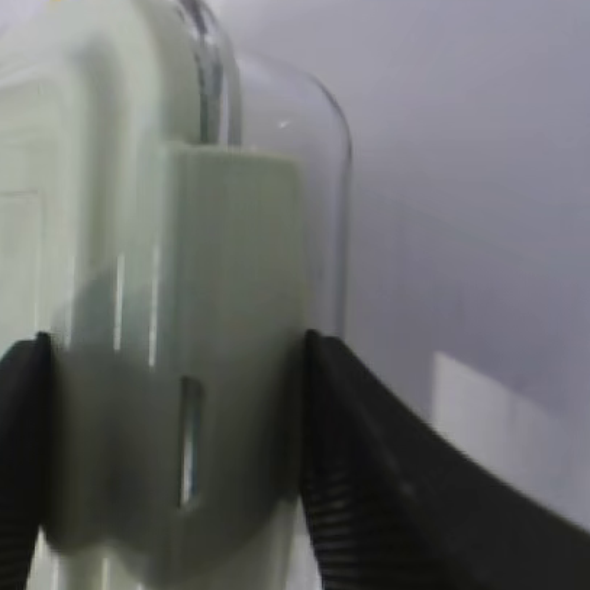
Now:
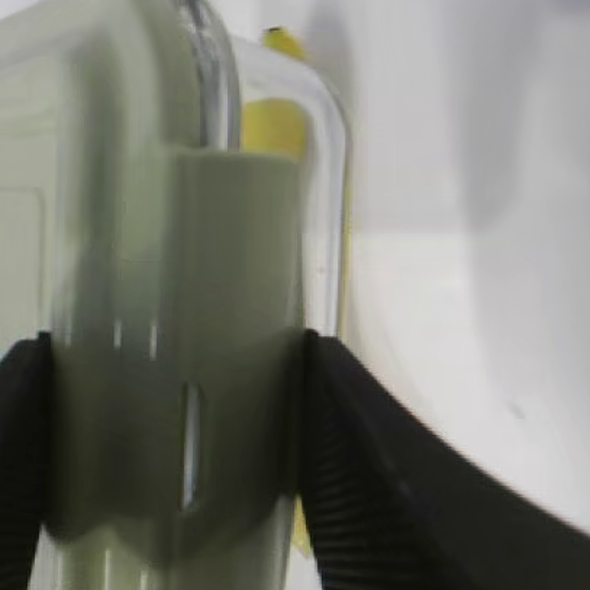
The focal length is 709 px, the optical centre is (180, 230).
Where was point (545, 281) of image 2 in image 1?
hidden
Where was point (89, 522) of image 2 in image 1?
moved
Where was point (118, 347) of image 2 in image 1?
moved
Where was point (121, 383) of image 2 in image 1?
moved
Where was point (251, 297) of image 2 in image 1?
moved
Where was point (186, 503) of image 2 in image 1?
moved
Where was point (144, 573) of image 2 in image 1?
moved
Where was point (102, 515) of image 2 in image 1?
moved
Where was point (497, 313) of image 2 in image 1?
hidden
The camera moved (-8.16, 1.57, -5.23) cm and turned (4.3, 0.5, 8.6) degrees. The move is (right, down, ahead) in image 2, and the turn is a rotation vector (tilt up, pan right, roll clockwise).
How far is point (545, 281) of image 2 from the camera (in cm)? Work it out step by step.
Same point in image 1: hidden, so can't triangulate
Estimated depth: about 21.8 cm
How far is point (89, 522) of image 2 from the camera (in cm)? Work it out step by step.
Same point in image 1: it moved, so can't triangulate
Estimated depth: about 10.6 cm
